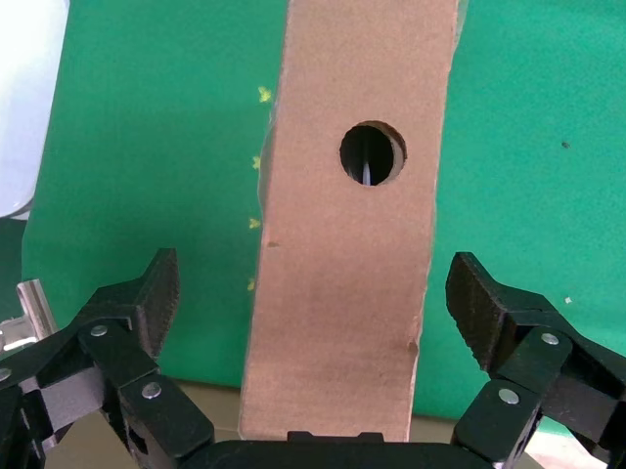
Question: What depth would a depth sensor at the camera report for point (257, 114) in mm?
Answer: 365 millimetres

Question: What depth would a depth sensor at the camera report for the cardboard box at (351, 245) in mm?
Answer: 132 millimetres

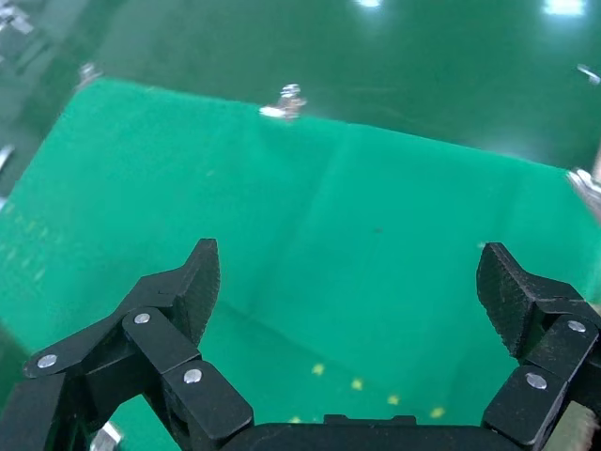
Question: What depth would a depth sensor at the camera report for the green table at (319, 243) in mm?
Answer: 577 millimetres

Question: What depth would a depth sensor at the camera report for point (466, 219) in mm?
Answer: 488 millimetres

